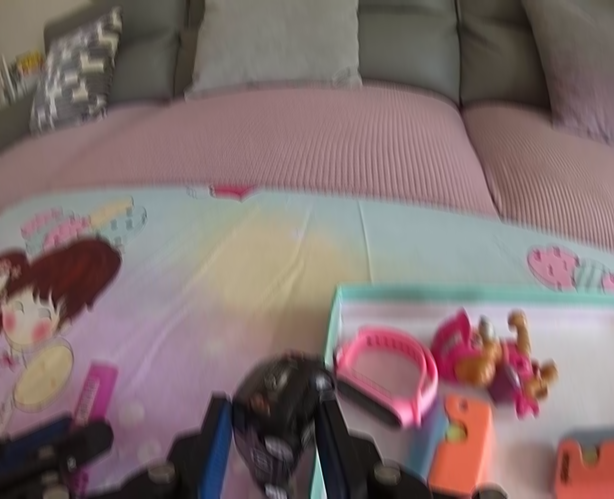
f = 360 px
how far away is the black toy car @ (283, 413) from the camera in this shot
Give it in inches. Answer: It's 3.8 inches away.
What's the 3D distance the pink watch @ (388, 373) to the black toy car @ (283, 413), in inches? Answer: About 4.5 inches apart.
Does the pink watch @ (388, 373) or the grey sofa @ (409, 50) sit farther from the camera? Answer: I think the grey sofa.
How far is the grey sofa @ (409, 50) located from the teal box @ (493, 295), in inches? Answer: I get 29.2 inches.
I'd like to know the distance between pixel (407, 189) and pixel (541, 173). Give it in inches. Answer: Roughly 8.6 inches in a straight line.
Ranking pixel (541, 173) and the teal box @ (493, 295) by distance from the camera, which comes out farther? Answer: Pixel (541, 173) is the farther one.
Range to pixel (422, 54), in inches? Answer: 28.8 inches or so.
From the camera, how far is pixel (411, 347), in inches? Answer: Pixel (411, 347) sits about 7.3 inches away.
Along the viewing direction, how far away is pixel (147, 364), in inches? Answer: Estimated at 8.3 inches.
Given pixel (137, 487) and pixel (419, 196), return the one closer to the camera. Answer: It looks like pixel (137, 487) is nearer.
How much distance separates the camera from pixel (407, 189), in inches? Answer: 15.3 inches.
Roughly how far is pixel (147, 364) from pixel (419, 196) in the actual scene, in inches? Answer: Estimated: 12.5 inches.
